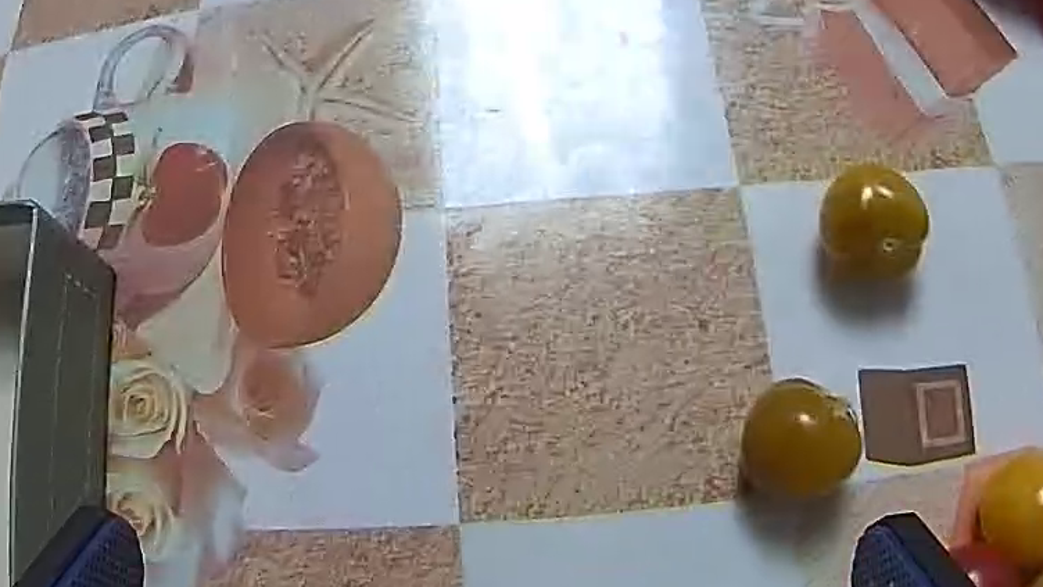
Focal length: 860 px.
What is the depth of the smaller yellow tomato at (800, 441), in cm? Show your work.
True span ≈ 2.1 cm
Edges: (772, 496), (827, 391)
Span in pixels = √((827 - 772)² + (496 - 391)²) = 119 px
Distance from the camera = focal length × true span / span in pixels = 860 × 2.1 / 119 = 15.2 cm
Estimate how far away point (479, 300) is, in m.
0.175
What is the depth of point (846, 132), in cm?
18.1
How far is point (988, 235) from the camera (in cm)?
16.9
